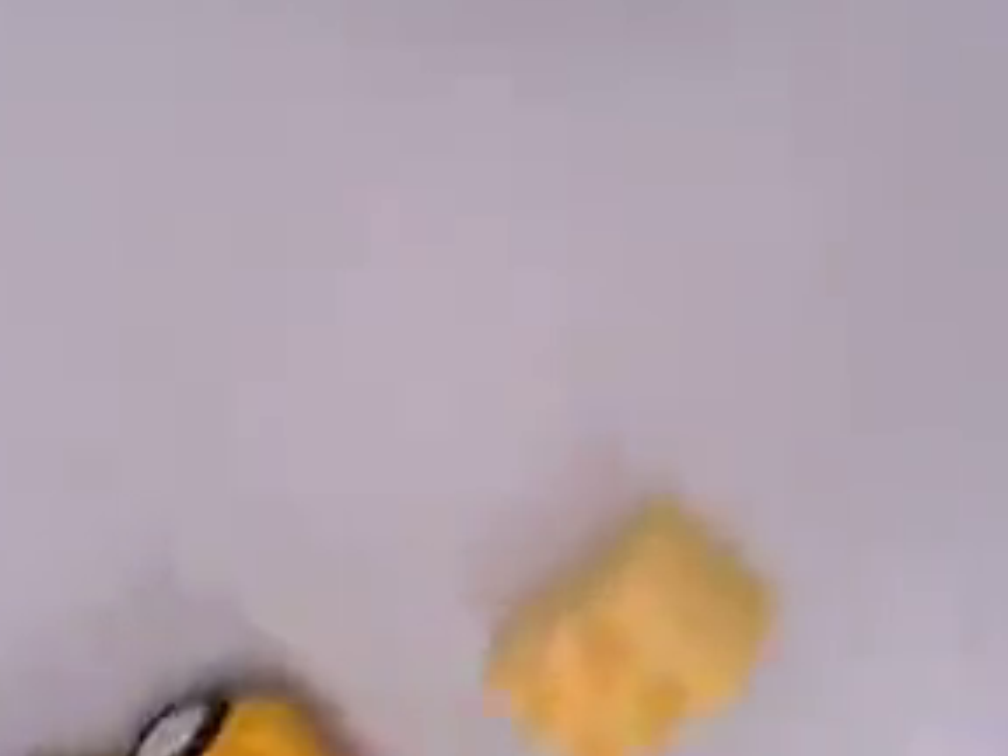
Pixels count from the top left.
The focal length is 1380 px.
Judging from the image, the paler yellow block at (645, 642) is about 5.2cm long.
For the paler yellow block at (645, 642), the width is 3.6cm.
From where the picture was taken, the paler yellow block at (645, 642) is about 25.8cm away.
